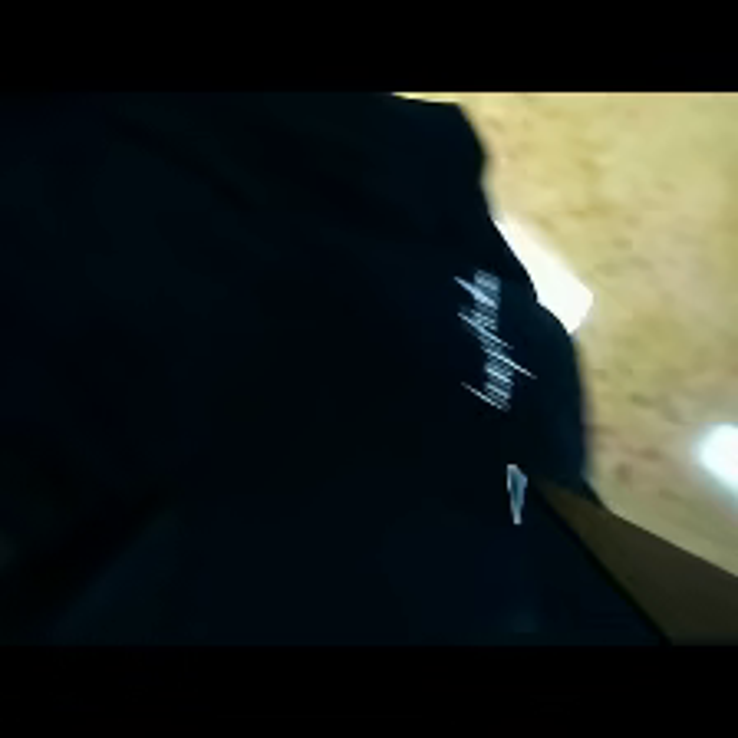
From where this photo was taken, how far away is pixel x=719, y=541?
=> Estimated at 0.450 metres.
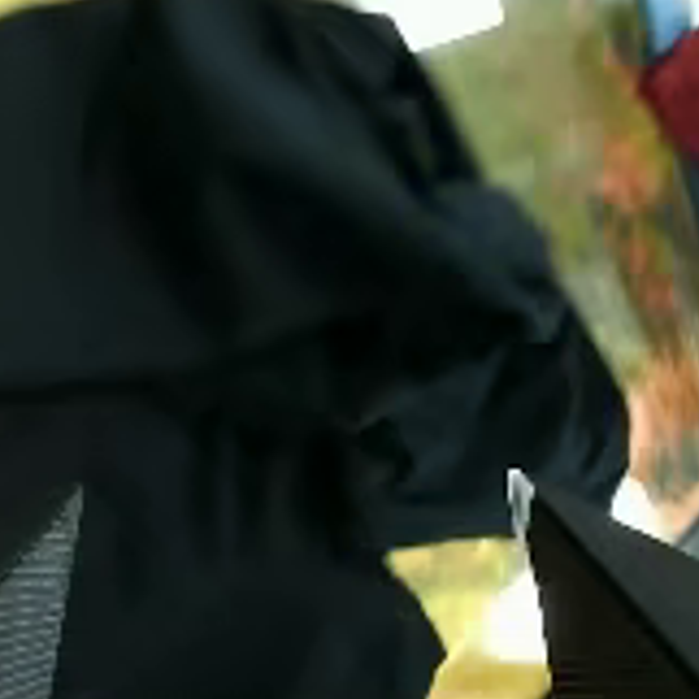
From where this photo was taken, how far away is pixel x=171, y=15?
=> Estimated at 0.419 metres.
